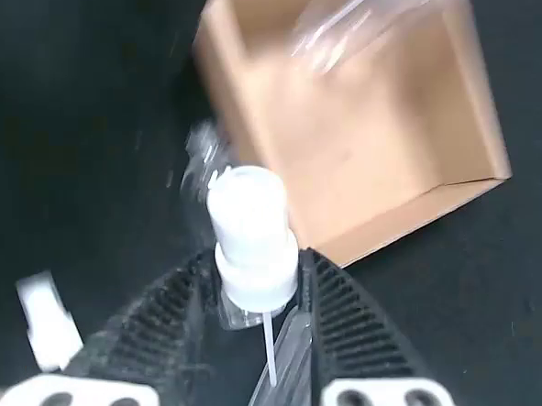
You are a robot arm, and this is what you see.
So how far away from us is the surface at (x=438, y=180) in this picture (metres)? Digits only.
0.31

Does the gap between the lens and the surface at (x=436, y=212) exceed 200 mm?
yes

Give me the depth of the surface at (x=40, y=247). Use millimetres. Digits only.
229

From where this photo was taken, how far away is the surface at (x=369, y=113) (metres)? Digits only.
0.29

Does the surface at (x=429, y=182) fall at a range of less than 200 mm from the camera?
no

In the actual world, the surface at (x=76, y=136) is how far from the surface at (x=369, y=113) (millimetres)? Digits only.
191

